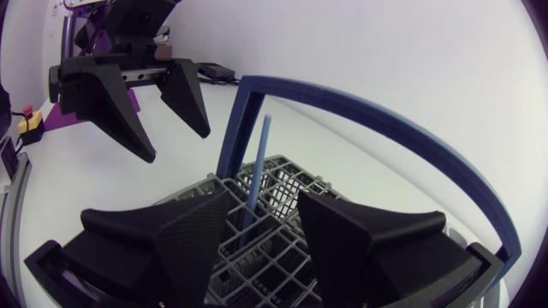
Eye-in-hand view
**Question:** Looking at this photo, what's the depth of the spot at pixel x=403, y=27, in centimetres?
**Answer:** 40.8 centimetres

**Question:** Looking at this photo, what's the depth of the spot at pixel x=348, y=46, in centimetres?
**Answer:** 56.4 centimetres

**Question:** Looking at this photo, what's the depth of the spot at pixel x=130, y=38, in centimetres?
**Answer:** 11.8 centimetres

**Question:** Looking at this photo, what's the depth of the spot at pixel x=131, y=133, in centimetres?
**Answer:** 10.3 centimetres

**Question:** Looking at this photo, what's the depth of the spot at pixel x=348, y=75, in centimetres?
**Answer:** 59.5 centimetres

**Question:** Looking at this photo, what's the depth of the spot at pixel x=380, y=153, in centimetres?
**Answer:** 56.6 centimetres

